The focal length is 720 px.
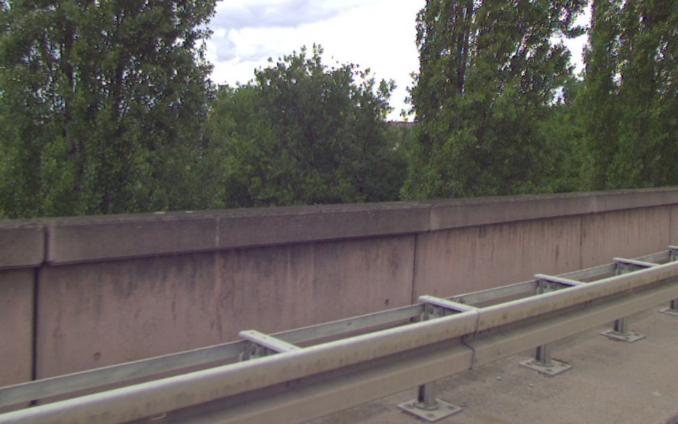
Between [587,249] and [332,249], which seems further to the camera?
[587,249]

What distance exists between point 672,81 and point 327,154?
16988mm

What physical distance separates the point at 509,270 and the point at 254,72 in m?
31.0

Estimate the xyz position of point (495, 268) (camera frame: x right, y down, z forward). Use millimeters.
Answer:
(1360, 466, 6536)

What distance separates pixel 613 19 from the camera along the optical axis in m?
27.4

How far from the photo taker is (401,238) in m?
5.50

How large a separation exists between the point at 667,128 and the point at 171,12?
66.8 feet

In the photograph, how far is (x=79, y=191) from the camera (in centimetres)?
1231

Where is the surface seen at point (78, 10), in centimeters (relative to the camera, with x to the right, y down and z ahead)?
(-448, -333, 1191)

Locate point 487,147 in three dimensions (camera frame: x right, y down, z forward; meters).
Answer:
(4.07, -1.73, 20.31)

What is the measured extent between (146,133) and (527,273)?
26.9ft

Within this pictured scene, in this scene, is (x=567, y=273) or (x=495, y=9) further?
(x=495, y=9)

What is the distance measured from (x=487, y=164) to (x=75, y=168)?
11334 mm

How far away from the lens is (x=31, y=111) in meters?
12.3

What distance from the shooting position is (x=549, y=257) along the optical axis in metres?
7.27

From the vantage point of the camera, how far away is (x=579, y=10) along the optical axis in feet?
67.5

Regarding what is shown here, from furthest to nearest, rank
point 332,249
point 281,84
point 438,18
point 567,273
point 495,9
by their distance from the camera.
point 281,84 → point 438,18 → point 495,9 → point 567,273 → point 332,249

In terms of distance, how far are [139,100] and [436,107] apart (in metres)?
10.6

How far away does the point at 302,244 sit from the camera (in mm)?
4768

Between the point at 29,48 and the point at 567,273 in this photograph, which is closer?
the point at 567,273

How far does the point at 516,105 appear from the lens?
19.5m

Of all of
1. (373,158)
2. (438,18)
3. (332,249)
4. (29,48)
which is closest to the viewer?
(332,249)

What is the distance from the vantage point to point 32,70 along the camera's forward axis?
13.0 metres
